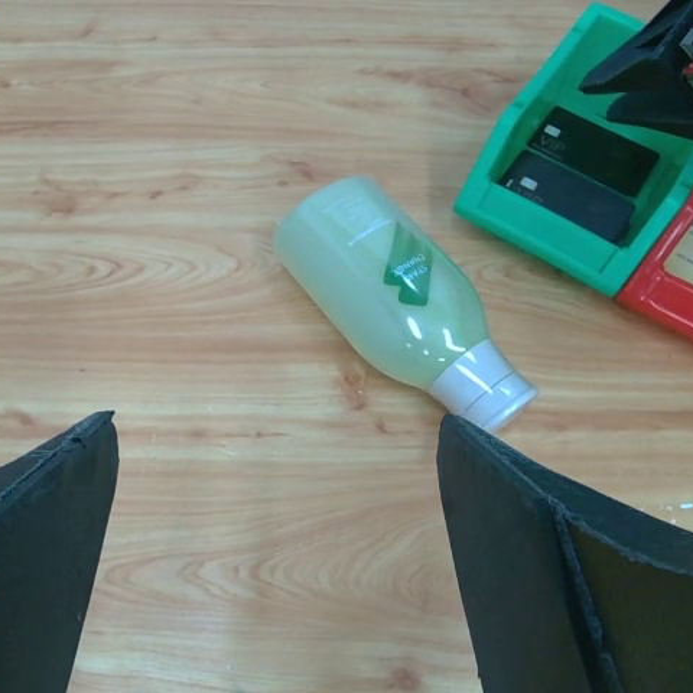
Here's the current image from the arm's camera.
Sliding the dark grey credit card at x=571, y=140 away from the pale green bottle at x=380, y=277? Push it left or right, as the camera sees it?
Right.
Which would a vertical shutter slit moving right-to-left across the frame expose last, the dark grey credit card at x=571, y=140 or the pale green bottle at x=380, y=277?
The pale green bottle.
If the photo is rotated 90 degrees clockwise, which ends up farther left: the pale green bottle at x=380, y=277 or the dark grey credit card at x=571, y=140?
The pale green bottle.
